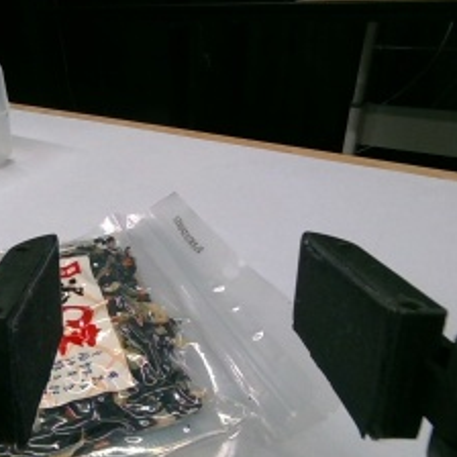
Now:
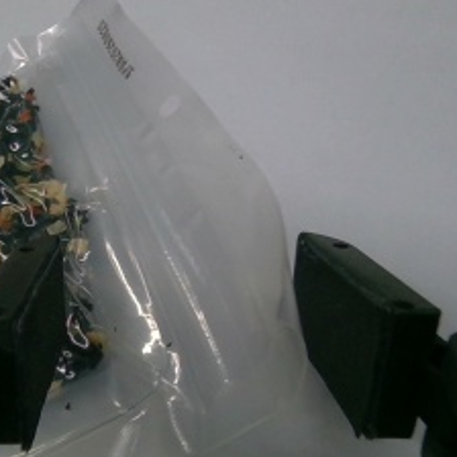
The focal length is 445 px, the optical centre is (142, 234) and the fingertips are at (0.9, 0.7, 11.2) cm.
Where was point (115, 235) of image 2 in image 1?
[203, 341]
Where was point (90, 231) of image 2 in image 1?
[186, 336]
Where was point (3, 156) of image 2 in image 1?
[117, 282]
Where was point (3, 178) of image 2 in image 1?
[120, 296]
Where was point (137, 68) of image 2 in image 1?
[206, 248]
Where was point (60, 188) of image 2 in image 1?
[159, 308]
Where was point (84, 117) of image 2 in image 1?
[165, 271]
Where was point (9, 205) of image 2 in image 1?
[125, 312]
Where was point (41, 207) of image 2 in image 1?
[149, 317]
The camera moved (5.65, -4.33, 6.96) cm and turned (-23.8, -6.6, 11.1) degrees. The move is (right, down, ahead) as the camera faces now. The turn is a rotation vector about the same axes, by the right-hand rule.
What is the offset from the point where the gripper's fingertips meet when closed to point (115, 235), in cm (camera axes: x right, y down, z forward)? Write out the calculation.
Match in image 1: (203, 341)
Lens distortion: small
Corrected for the turn = (203, 341) rotated by (23.8, 6.6, -11.1) degrees = (258, 135)
Shift in x = 258 - 115 = 143 px
Pixels from centre = 258 - 142 = 116 px
Depth = (focal length × move right - pixels from centre × move ahead) / shift = (445 × 5.65 - 116 × 6.96) / 143 = (2514.25 - 807.36) / 143 = 1706.89 / 143 = 11.9 cm
Right of the camera = (x - centre x) × depth / focal length = (115 - 142) × 11.9 / 445 = -0.7 cm
Down from the camera = (y - centre y) × depth / focal length = (235 - 234) × 11.9 / 445 = 0.0 cm
Offset = (right, down, depth) - fingertips = (-0.7, 0.0, 11.9) - (0.9, 0.7, 11.2) = (-1.6, -0.7, 0.7) cm
Between the fingers? maybe
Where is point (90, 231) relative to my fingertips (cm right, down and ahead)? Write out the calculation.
Match in image 1: (186, 336)
Lens distortion: small
Corrected for the turn = (186, 336) rotated by (23.8, 6.6, -11.1) degrees = (240, 134)
Shift in x = 240 - 90 = 150 px
Pixels from centre = 240 - 142 = 98 px
Depth = (focal length × move right - pixels from centre × move ahead) / shift = (445 × 5.65 - 98 × 6.96) / 150 = (2514.25 - 682.08) / 150 = 1832.17 / 150 = 12.2 cm
Right of the camera = (x - centre x) × depth / focal length = (90 - 142) × 12.2 / 445 = -1.4 cm
Down from the camera = (y - centre y) × depth / focal length = (231 - 234) × 12.2 / 445 = -0.1 cm
Offset = (right, down, depth) - fingertips = (-1.4, -0.1, 12.2) - (0.9, 0.7, 11.2) = (-2.3, -0.8, 1.0) cm
Between the fingers? maybe
